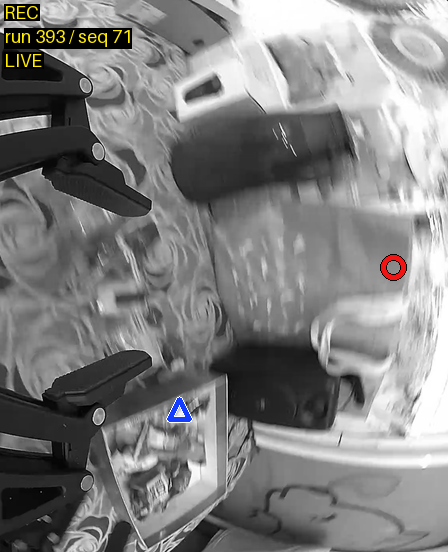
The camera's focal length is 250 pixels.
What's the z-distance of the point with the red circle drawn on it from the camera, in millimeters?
278 mm.
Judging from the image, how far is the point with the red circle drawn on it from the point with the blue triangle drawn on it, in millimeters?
335 mm.
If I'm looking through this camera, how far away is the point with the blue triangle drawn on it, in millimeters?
268 mm.
